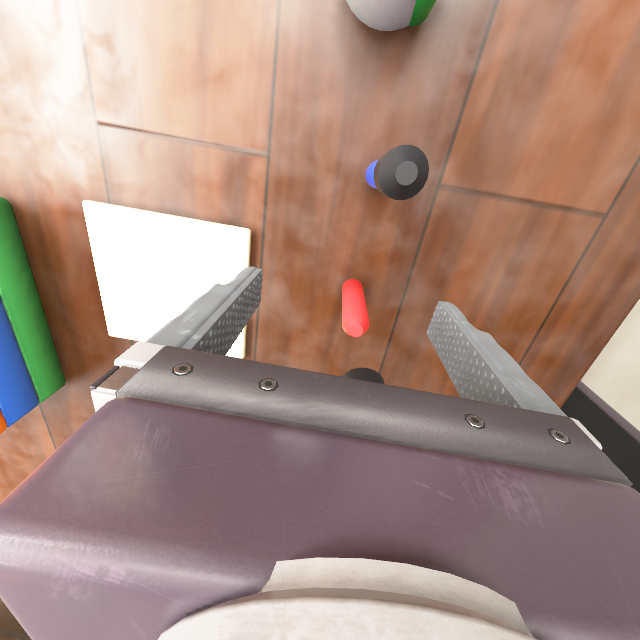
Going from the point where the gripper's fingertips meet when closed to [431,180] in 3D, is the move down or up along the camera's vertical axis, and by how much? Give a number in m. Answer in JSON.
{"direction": "up", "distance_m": 0.101}

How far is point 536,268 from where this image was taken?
25.8 centimetres

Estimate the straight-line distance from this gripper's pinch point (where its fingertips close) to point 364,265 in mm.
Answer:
95

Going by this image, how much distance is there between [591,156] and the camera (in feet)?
0.72

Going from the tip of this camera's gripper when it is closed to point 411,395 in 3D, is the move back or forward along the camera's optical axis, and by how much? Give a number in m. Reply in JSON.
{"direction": "back", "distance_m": 0.110}

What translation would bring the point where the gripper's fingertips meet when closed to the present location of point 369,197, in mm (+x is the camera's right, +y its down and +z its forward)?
(24, -91, 57)

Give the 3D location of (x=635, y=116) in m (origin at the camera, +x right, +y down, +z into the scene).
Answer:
(0.226, -0.146, 0.206)

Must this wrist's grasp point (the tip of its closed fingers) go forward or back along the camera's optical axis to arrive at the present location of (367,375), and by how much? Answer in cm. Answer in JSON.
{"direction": "back", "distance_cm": 4.6}

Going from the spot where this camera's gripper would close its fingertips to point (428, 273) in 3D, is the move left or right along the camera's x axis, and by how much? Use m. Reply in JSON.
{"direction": "right", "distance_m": 0.083}

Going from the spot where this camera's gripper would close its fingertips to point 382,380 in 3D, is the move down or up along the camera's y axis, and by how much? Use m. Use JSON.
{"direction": "down", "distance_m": 0.042}

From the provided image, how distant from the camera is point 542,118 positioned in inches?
8.28

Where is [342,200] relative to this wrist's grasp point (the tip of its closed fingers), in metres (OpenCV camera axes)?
(0.002, -0.090, 0.059)

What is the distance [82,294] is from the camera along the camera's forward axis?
0.30 meters

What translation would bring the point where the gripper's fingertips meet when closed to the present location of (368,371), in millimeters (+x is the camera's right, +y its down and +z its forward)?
(7, 37, -43)

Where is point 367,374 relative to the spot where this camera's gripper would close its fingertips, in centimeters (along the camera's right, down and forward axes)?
(0.6, 3.8, -4.6)

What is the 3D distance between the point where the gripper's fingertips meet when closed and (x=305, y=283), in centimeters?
10.3

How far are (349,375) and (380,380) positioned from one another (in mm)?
15

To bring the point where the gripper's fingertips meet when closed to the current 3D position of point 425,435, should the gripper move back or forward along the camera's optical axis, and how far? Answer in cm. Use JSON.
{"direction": "back", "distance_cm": 12.2}
